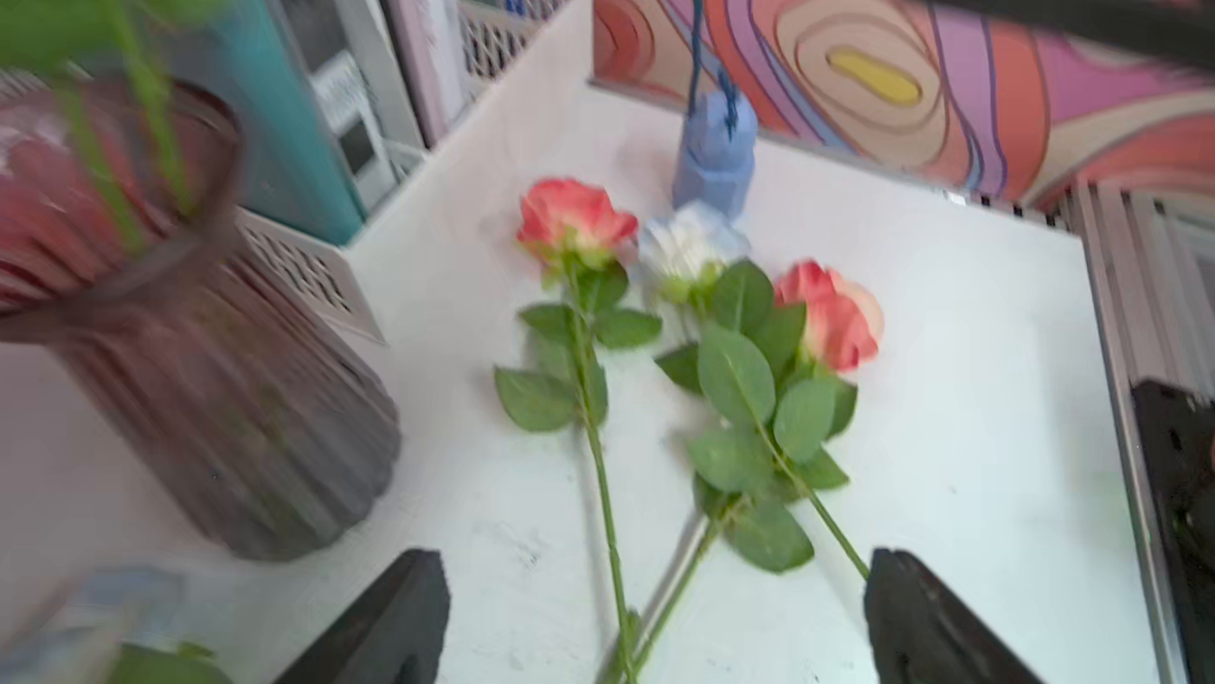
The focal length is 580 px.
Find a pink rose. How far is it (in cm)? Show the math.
Pixel: (841, 309)
Opposite edges: (805, 326), (870, 293)
Size in pixels = √((870 - 805)² + (326 - 293)²) = 73 px
True size ≈ 4.8 cm
Depth = focal length × true size / size in pixels = 580 × 4.8 / 73 = 38.1 cm
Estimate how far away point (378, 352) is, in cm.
38.0
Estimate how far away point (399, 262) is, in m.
0.361
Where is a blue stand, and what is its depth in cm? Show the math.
Pixel: (714, 153)
Opposite edges: (680, 146), (753, 161)
Size in pixels = √((753 - 680)² + (161 - 146)²) = 75 px
True size ≈ 5.6 cm
Depth = focal length × true size / size in pixels = 580 × 5.6 / 75 = 43.3 cm
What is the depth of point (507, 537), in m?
0.319
